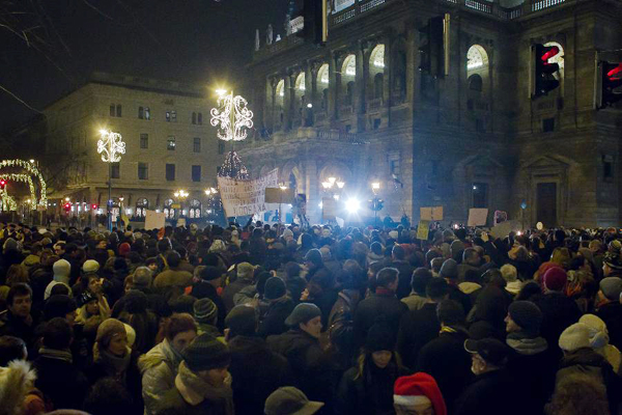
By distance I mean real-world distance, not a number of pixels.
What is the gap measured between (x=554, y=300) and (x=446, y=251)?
5.46 m

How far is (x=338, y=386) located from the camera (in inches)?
174

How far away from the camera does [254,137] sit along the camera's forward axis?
56469mm

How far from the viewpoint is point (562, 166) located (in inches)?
1569

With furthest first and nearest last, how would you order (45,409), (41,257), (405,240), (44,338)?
(405,240), (41,257), (44,338), (45,409)

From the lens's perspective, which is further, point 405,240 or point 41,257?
point 405,240

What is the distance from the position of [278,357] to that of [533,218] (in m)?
41.4

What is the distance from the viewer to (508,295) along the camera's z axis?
6.62 m

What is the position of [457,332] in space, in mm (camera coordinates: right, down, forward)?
(1319, 1123, 4820)

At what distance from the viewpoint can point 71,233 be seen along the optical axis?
14.2 m

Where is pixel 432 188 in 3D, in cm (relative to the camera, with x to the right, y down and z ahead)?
(901, -142, 3966)

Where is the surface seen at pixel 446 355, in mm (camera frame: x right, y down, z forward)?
(1151, 1256, 4559)

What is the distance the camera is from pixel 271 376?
13.8 ft

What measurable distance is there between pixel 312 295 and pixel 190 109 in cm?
6199

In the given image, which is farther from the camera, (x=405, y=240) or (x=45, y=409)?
(x=405, y=240)

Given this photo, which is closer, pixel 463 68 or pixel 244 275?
pixel 244 275

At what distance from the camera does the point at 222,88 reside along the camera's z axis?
21.0 meters

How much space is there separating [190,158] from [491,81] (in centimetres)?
3672

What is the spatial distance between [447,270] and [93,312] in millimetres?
4439

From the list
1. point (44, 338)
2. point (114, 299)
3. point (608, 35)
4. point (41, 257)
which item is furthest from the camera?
point (608, 35)

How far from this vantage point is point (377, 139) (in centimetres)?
4188

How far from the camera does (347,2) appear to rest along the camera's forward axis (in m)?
50.0

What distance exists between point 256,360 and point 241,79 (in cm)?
6085
